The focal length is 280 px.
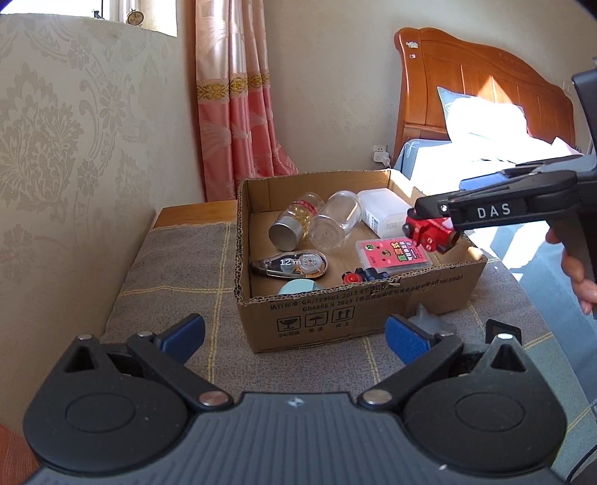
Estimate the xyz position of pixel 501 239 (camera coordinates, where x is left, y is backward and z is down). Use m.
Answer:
(-0.637, -0.685, -0.033)

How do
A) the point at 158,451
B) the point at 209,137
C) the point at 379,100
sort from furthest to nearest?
the point at 379,100, the point at 209,137, the point at 158,451

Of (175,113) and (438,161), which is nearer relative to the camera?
(175,113)

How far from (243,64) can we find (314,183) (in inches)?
22.05

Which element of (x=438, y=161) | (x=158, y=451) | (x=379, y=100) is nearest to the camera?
(x=158, y=451)

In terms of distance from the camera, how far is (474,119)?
1.100 meters

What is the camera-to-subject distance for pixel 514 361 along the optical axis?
65 millimetres

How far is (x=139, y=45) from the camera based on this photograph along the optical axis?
33.4 cm

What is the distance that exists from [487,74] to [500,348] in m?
1.801

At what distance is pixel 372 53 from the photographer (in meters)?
1.130

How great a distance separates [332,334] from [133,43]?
0.534m

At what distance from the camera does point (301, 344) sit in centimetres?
26.1

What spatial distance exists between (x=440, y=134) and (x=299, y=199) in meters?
1.243

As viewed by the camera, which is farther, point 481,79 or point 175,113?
point 481,79

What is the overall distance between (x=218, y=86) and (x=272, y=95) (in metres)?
0.613

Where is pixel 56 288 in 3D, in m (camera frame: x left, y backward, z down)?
(0.232, -0.196, 0.037)

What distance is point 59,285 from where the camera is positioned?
0.202 meters

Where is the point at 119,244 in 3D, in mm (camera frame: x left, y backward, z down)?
(250, -341, -9)

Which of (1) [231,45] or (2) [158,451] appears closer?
(2) [158,451]

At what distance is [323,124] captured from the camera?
53.25 inches

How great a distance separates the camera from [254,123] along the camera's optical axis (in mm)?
957

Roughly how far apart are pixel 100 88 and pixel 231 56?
53.7 cm

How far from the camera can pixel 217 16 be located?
556 millimetres
